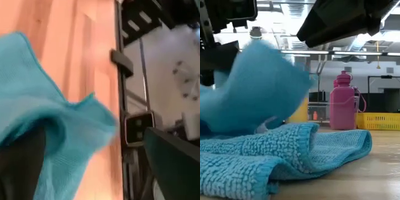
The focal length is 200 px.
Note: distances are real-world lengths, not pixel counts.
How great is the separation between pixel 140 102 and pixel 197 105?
1519mm

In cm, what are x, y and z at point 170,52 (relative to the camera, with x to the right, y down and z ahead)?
(109.0, -75.2, 325.8)

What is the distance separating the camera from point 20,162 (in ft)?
0.224

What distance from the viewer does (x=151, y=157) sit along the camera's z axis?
102 mm

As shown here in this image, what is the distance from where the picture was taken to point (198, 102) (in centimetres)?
309.0

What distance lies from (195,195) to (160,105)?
7.976ft

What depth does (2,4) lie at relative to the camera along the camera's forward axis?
221mm

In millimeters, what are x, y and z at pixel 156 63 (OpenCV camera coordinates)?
(741, -479, 2741)

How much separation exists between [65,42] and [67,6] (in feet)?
0.244

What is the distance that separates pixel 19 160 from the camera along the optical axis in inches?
2.66

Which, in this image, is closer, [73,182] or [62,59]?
[73,182]

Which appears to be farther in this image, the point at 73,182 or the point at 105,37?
the point at 105,37

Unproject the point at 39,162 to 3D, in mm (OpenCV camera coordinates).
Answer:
(-29, 30, 92)

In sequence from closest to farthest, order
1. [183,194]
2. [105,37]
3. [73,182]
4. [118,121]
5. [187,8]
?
[183,194] → [187,8] → [73,182] → [118,121] → [105,37]

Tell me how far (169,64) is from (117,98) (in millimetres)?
2943

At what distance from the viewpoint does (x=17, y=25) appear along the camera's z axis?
0.227m

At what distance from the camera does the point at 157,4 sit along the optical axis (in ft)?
1.925

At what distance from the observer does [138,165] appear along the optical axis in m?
0.287

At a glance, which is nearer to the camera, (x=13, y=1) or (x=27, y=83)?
(x=27, y=83)

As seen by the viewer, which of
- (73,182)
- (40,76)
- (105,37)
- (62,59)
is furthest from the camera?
(105,37)

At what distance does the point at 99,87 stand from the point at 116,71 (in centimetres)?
6.6

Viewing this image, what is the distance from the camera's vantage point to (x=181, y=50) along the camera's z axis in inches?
143.26
